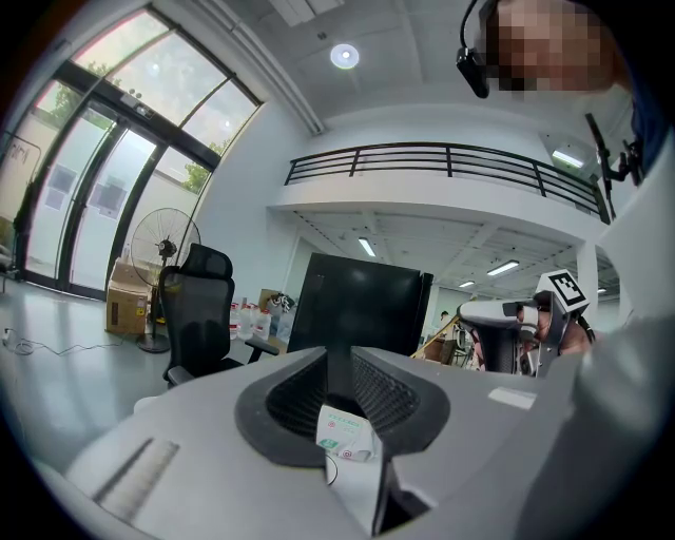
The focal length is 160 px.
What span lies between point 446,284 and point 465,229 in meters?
3.548

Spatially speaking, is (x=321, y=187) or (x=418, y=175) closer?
(x=418, y=175)

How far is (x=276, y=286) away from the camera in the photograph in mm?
3520

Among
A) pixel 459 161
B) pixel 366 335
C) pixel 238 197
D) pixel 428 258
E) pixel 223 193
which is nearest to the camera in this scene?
pixel 366 335

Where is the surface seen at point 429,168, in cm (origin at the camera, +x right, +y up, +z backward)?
(138.3, 151.5, -194.7)

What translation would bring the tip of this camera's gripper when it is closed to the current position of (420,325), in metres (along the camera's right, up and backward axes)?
(0.207, -0.092, -0.264)

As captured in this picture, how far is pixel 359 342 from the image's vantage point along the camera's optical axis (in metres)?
0.412

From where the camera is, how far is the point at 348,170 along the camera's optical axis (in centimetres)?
247.1

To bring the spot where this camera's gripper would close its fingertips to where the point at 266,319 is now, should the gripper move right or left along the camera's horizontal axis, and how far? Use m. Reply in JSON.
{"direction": "left", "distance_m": 1.203}

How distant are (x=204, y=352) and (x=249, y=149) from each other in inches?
126.99

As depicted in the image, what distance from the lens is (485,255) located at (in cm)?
279.7

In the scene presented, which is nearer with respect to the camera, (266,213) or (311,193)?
(311,193)

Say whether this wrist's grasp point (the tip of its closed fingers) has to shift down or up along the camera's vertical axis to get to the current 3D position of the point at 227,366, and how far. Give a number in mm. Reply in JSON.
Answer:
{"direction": "down", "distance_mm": 564}

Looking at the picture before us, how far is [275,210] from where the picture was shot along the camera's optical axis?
3.114m

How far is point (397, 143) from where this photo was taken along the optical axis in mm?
2225

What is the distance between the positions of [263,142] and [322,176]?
1396mm

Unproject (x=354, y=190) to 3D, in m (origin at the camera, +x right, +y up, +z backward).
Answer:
(0.259, 1.157, -2.178)

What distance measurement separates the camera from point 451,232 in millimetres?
2479

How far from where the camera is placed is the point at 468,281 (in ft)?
14.713

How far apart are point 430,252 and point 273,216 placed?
12.127 feet

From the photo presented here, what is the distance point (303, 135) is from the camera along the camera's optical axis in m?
3.208

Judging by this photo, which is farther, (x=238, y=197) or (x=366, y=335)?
(x=238, y=197)

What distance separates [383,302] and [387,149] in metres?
2.987

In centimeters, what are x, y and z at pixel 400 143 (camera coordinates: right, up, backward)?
(107.8, 214.8, -220.2)

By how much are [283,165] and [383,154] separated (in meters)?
2.093

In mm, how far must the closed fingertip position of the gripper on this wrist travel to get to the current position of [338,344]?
361

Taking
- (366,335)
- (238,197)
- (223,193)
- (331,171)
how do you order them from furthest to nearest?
(331,171) → (238,197) → (223,193) → (366,335)
